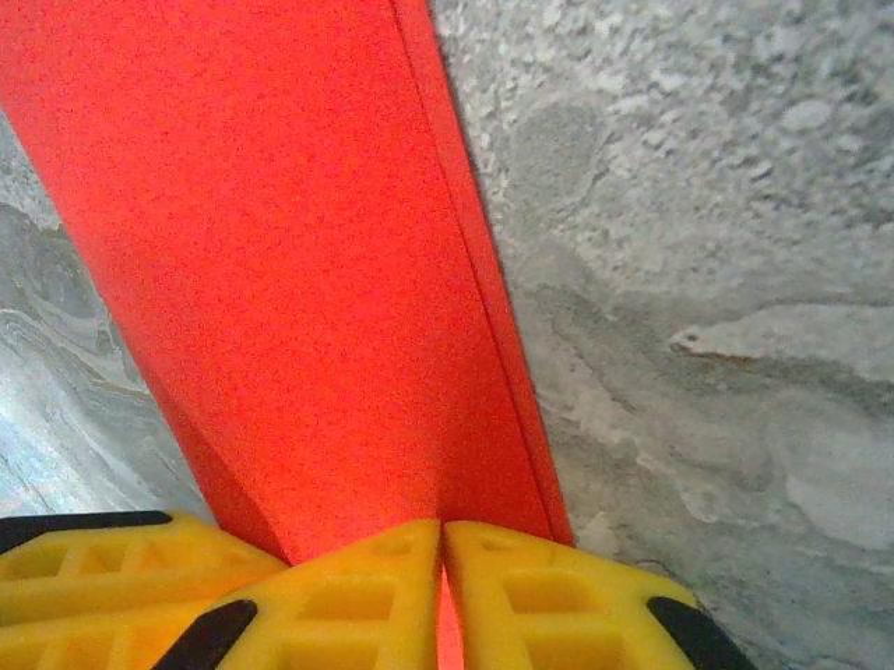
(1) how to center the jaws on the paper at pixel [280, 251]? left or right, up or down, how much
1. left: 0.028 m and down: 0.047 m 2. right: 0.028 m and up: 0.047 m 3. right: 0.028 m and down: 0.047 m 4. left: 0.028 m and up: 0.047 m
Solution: 4
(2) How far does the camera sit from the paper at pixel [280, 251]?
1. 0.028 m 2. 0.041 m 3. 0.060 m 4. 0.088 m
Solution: 4
